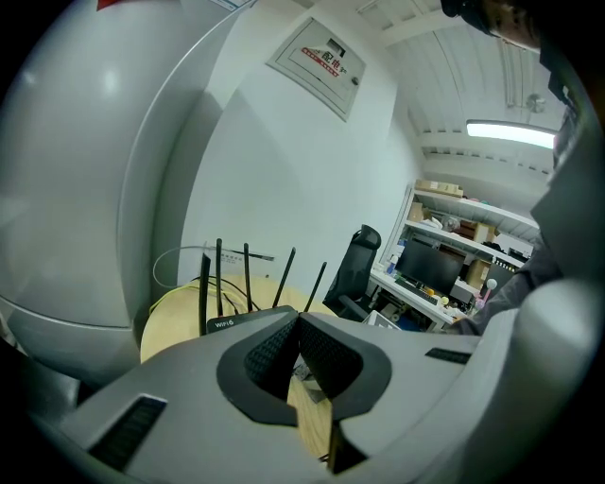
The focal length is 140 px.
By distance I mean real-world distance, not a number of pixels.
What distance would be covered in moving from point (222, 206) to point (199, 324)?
1.384 feet

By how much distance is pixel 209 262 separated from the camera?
0.196 meters

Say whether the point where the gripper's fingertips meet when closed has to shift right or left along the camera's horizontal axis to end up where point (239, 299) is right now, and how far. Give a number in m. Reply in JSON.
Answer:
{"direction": "left", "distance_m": 0.202}

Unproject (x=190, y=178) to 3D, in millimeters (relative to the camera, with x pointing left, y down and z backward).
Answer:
(406, -227, -427)

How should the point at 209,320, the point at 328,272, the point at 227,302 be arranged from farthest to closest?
the point at 328,272 > the point at 227,302 > the point at 209,320

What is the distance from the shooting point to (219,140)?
409 mm

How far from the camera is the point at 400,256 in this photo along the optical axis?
1.464 metres

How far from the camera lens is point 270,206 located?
59.2 cm

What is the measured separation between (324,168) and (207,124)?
0.555 m

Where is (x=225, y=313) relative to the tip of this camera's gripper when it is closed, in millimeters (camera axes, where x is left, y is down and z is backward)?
(218, 153, -236)

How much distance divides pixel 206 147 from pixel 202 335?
21.80 inches

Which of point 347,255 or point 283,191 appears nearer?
point 283,191

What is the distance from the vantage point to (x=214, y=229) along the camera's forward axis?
1.652 feet

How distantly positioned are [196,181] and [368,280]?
1485 mm

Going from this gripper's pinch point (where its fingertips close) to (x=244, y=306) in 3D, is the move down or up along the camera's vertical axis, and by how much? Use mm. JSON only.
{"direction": "down", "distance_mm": 154}

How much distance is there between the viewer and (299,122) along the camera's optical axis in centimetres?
52.0

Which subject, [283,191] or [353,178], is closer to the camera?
[283,191]

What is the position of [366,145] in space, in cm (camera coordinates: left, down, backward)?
(-40.7, -58.7, -74.6)

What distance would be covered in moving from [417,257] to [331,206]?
1.314 metres

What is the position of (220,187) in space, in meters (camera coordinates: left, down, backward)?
(0.294, -0.191, -0.469)

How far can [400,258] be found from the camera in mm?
1460

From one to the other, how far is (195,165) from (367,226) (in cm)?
120.5

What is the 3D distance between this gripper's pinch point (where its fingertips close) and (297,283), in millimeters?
730

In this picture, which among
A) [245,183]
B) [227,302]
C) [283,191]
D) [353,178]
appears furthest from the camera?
[353,178]

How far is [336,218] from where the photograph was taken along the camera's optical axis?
0.803 metres

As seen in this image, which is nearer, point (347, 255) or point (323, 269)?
point (323, 269)

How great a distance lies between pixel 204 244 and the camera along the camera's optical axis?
500 mm
